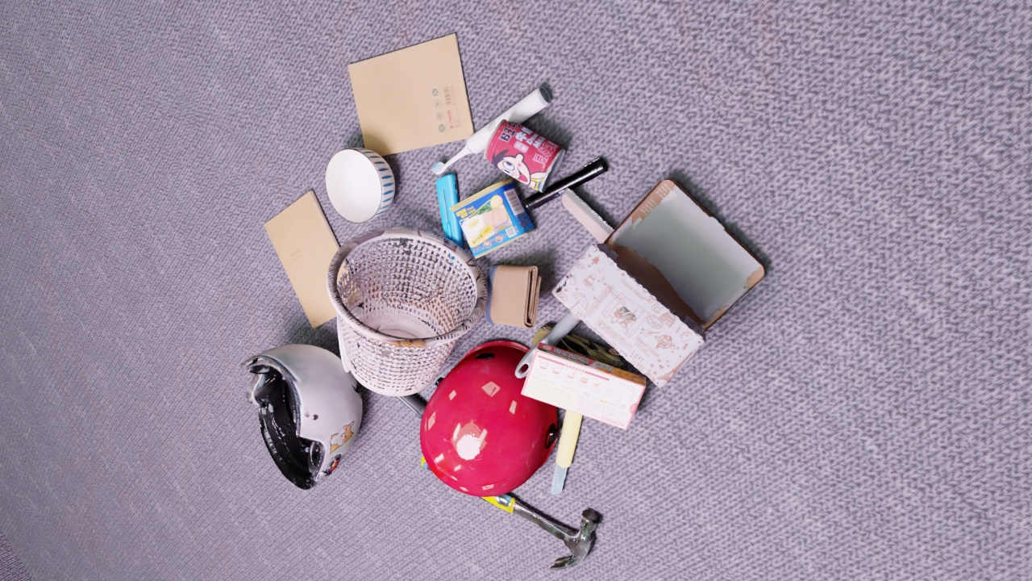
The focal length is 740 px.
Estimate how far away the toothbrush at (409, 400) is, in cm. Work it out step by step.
Opposite edges: (340, 351), (425, 408)
Physical size parallel to the image plane: about 17.8 cm
Size in pixels = sqrt((425 - 340)^2 + (408 - 351)^2) = 102 px
Distance from the camera = focal length * physical size / size in pixels = 740 * 17.8 / 102 = 129.1 cm
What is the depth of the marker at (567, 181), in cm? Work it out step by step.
Opposite edges: (526, 207), (607, 161)
Physical size parallel to the image plane: about 12.8 cm
Size in pixels = sqrt((607 - 526)^2 + (207 - 161)^2) = 93 px
Distance from the camera = focal length * physical size / size in pixels = 740 * 12.8 / 93 = 101.8 cm
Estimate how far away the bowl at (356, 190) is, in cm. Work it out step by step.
Opposite edges: (360, 148), (360, 222)
Physical size parallel to the image plane: about 11.7 cm
Size in pixels = 222 - 148 = 74 px
Distance from the camera = focal length * physical size / size in pixels = 740 * 11.7 / 74 = 117.0 cm
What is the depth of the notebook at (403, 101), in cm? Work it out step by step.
Opposite edges: (356, 107), (465, 85)
Physical size parallel to the image plane: about 16.9 cm
Size in pixels = sqrt((465 - 356)^2 + (107 - 85)^2) = 111 px
Distance from the camera = focal length * physical size / size in pixels = 740 * 16.9 / 111 = 112.7 cm
